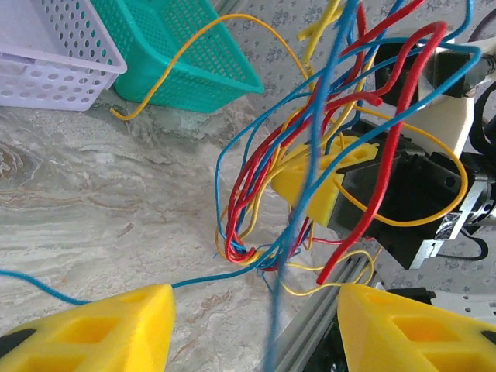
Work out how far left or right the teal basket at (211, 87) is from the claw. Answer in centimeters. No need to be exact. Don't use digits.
Left seven centimetres.
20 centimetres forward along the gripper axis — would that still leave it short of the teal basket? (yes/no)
Yes.
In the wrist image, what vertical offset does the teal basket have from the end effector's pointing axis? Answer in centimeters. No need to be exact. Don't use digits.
Up one centimetre.
